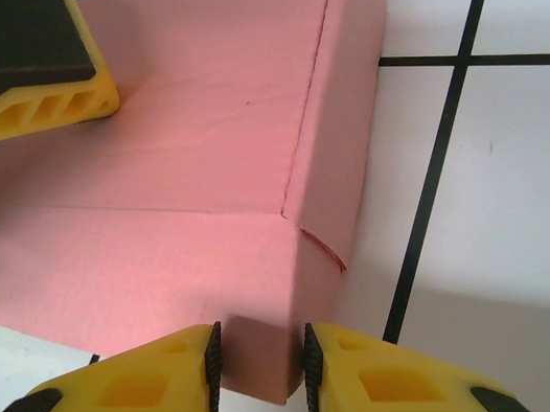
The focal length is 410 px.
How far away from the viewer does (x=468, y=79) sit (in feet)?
0.423

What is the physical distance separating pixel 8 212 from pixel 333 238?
119mm

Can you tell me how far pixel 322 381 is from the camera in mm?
78

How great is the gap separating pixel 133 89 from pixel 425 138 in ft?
0.316

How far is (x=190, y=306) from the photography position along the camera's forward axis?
0.099m

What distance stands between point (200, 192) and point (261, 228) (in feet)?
0.072

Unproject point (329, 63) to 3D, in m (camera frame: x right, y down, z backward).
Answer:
(0.014, -0.036, -0.103)

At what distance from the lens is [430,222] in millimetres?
119

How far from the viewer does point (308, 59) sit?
105mm

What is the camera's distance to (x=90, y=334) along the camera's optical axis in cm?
11.3

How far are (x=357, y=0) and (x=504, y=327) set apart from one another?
0.094 m

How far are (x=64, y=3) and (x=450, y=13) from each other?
12.3cm

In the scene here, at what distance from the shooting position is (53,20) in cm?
10.3

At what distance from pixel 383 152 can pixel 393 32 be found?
48 millimetres

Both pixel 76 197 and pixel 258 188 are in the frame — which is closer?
pixel 258 188

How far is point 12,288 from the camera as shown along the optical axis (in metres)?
0.134

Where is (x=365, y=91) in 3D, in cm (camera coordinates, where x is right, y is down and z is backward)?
(2.8, -3.6, -12.9)

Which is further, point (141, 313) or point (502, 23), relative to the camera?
point (502, 23)

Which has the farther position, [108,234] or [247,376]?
[108,234]

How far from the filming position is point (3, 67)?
8.3 cm

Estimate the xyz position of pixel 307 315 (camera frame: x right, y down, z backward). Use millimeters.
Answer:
(8, 25, -97)
